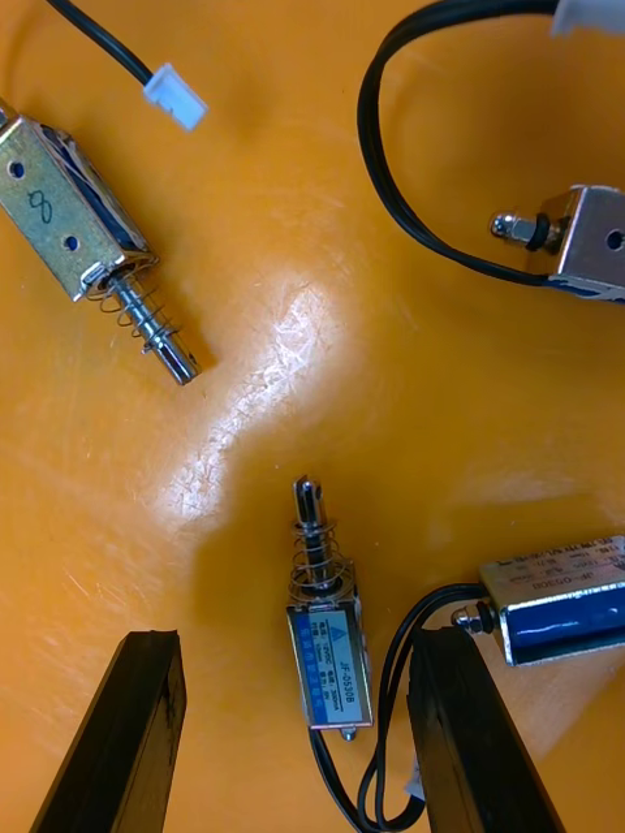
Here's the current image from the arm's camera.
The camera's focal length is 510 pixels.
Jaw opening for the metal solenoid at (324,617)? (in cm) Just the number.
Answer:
1.4
